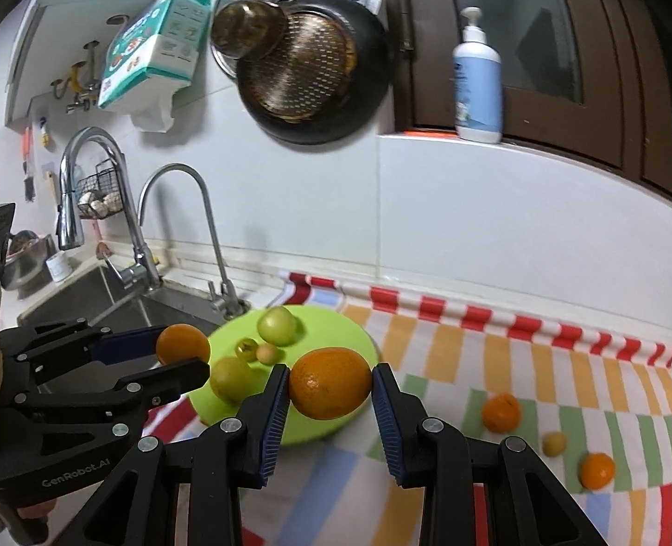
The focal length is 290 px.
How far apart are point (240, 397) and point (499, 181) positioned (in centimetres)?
37.8

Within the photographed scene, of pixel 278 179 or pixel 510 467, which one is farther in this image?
pixel 278 179

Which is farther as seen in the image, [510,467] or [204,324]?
[204,324]

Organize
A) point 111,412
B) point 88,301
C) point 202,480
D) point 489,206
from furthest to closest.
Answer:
point 88,301
point 489,206
point 111,412
point 202,480

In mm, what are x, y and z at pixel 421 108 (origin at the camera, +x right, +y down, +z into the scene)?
(123, -238, 350)

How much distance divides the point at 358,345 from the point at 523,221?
26.0 cm

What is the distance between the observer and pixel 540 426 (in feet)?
0.697

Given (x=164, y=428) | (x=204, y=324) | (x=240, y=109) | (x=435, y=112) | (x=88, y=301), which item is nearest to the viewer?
(x=164, y=428)

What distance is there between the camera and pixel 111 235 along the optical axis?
2.582 feet

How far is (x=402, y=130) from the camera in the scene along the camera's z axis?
14.60 inches

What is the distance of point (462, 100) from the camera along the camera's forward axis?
27.9cm

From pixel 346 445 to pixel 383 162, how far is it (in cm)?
32.6

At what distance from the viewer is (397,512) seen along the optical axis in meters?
0.165

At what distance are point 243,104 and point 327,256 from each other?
28.5 cm

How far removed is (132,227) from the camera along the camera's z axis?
1.617 ft

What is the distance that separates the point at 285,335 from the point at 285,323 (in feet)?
0.051

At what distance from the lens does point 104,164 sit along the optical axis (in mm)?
635

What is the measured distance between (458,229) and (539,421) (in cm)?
25.4

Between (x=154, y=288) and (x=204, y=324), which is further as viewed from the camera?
(x=154, y=288)

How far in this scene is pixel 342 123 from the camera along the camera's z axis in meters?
0.322

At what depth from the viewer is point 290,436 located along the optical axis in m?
0.224

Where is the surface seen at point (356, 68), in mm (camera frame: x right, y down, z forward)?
(24, -233, 263)

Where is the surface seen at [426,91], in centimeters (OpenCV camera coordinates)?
(12.9, -26.1, 33.4)
